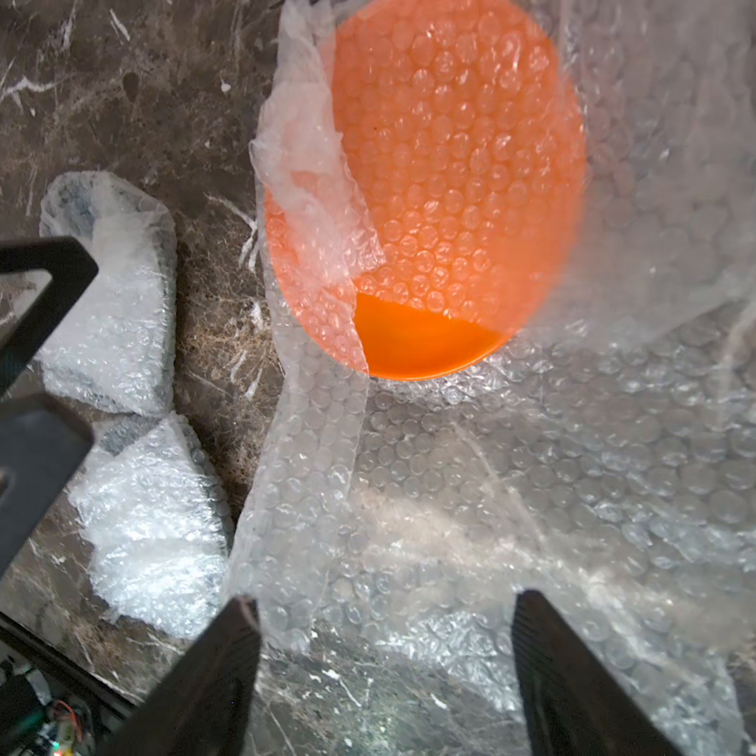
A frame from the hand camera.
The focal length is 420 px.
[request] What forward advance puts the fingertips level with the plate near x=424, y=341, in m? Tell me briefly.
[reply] 0.122 meters.
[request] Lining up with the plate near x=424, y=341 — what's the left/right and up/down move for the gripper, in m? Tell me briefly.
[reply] Adjust 0.017 meters right and 0.012 meters up.
